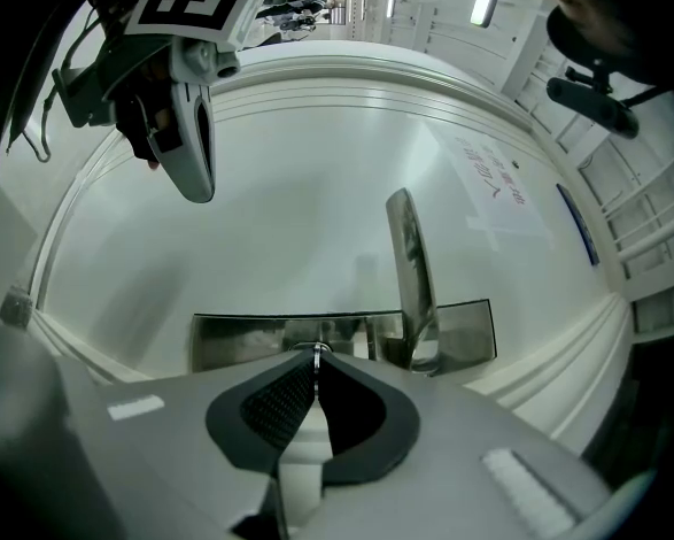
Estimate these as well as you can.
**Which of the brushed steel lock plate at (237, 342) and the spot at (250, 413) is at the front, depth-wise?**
the spot at (250, 413)

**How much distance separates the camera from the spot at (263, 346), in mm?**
146 millimetres

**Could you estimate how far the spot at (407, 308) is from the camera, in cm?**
11.3 centimetres

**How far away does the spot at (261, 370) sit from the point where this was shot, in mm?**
77 millimetres

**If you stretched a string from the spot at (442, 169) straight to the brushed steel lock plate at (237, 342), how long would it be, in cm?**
38.1 centimetres

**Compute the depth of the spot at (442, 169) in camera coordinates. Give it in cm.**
24.7 centimetres

